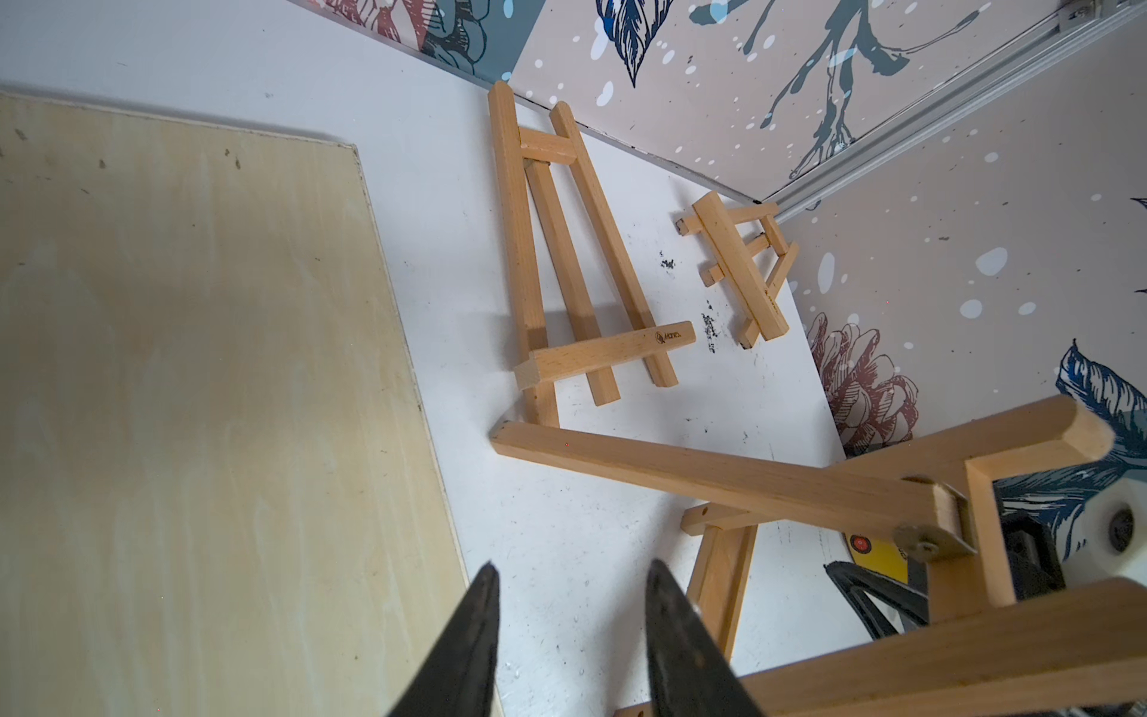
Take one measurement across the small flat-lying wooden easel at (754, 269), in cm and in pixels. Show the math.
True size ≈ 18.8 cm
Edges: (712, 191), (787, 331)
Apparent size = √((787 - 712)² + (331 - 191)²) = 159 px
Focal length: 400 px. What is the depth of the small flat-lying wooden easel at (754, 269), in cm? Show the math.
Distance = focal length × true size / apparent size = 400 × 18.8 / 159 = 47.3 cm
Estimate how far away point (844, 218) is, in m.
0.687
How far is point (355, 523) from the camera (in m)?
0.198
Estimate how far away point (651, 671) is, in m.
0.091
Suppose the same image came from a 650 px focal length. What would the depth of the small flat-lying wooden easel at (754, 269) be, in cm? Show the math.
Distance = focal length × true size / apparent size = 650 × 18.8 / 159 = 76.9 cm
